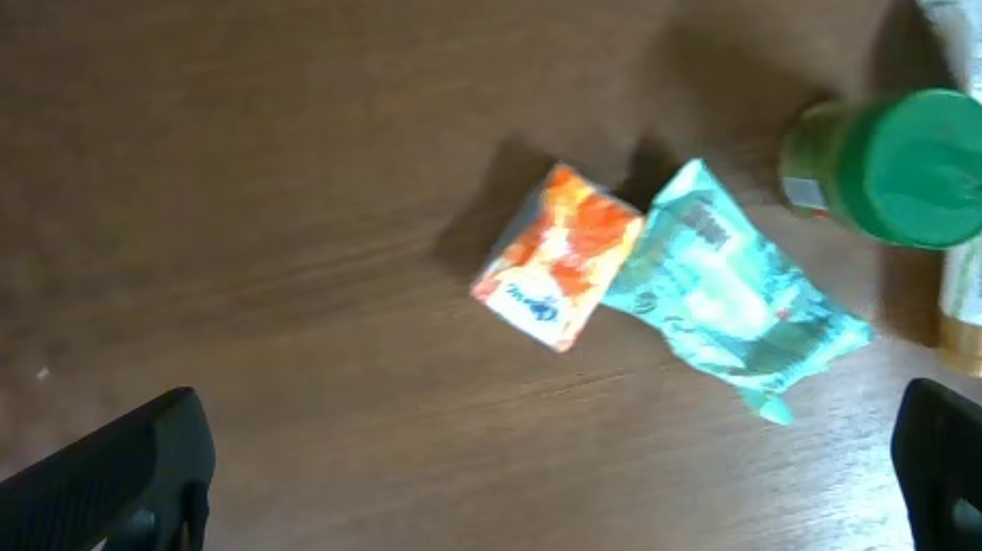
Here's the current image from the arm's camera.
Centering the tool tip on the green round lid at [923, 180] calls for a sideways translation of 6 inches right.
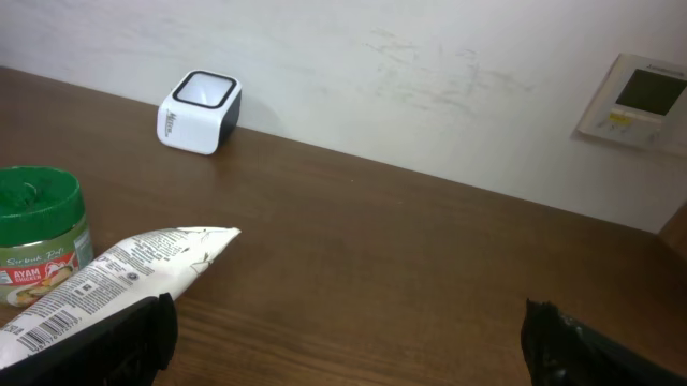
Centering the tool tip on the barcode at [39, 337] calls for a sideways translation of 7 inches left.
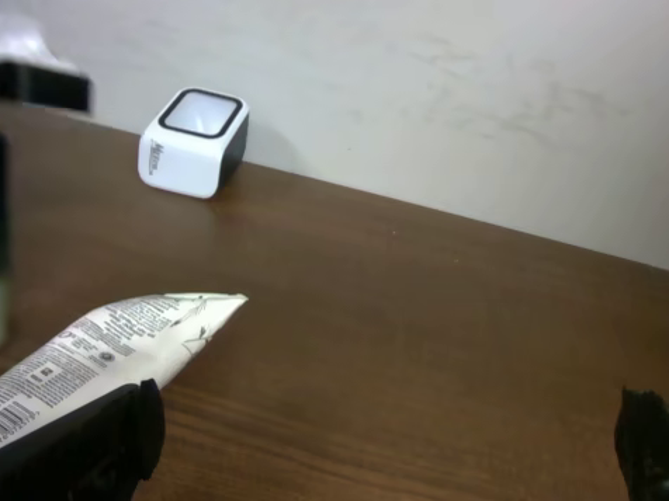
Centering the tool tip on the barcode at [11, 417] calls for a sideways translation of 7 inches left.
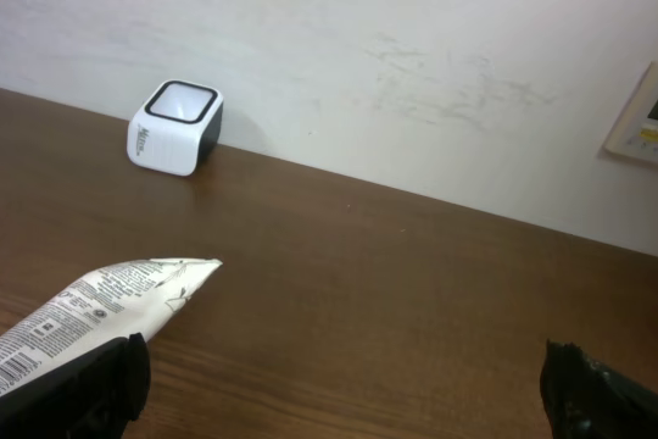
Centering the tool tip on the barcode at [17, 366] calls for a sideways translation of 7 inches left.
